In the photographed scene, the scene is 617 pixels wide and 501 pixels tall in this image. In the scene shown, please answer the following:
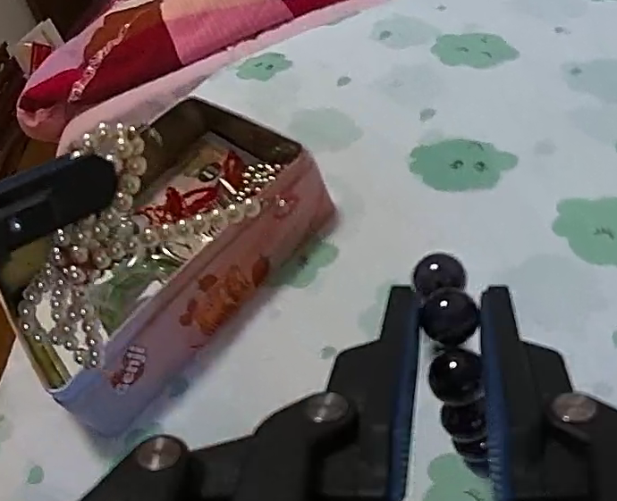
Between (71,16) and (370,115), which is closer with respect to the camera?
(370,115)

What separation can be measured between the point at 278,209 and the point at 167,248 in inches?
2.94

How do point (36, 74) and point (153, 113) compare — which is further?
point (36, 74)

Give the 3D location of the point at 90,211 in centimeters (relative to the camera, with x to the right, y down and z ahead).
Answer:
(-7.1, -1.0, 16.7)

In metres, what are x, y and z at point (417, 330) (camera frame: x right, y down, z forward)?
(0.022, 0.017, 0.110)

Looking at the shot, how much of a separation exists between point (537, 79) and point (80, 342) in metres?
0.309

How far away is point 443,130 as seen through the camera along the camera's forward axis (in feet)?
1.094

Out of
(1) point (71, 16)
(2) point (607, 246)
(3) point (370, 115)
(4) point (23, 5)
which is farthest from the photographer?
(1) point (71, 16)

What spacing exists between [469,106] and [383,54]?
10.9cm

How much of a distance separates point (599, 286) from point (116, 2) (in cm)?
129.1

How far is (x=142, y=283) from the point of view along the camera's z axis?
0.324 meters

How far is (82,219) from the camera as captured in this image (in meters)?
0.167

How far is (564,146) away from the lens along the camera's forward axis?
283 millimetres

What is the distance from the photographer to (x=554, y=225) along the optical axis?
25.5cm

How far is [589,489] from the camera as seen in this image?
0.064 metres

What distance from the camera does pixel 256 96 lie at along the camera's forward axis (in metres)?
0.438

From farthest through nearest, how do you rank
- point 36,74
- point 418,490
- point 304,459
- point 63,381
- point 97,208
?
1. point 36,74
2. point 63,381
3. point 418,490
4. point 97,208
5. point 304,459

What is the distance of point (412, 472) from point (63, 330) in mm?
144

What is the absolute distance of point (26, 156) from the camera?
2.090 m

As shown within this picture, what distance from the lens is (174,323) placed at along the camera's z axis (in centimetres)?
27.6

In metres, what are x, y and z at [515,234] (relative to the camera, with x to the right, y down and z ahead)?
(0.104, -0.007, 0.263)

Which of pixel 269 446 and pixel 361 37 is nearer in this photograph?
pixel 269 446

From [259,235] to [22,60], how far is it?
2878mm
